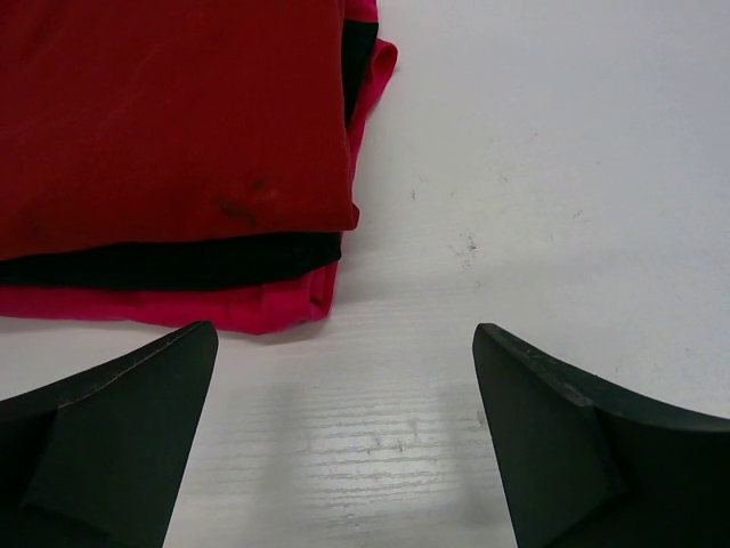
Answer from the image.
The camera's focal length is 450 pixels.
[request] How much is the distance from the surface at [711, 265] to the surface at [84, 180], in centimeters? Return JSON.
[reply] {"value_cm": 27.9}
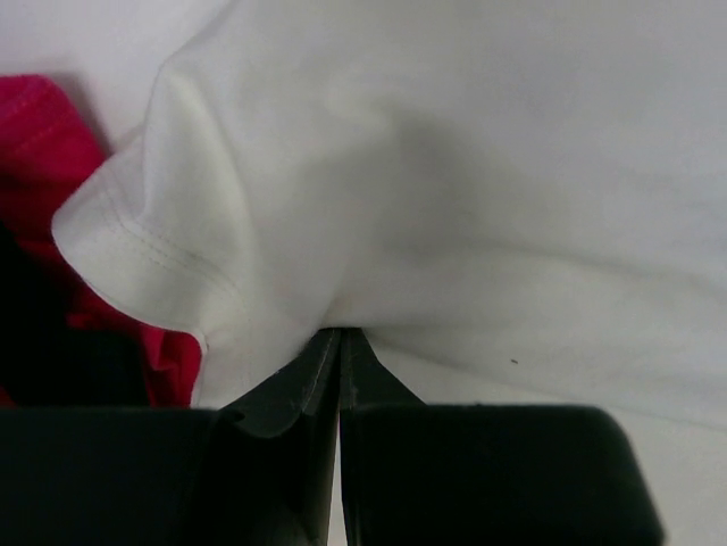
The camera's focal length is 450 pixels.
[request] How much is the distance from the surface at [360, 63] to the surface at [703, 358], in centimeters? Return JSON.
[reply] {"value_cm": 12.9}
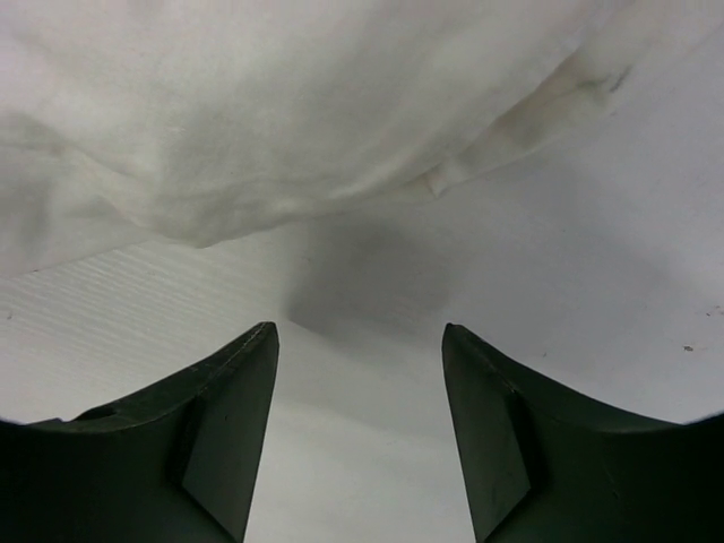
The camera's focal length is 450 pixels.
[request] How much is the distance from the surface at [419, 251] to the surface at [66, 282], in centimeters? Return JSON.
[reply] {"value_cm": 12.3}
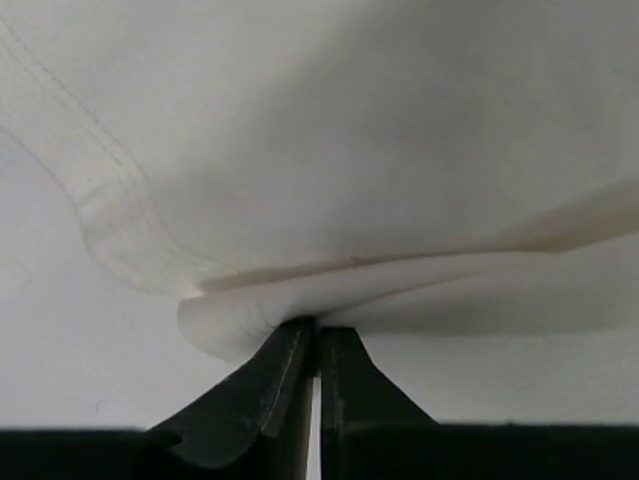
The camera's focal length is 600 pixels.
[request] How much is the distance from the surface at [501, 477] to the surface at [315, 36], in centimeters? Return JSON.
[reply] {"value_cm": 9.0}
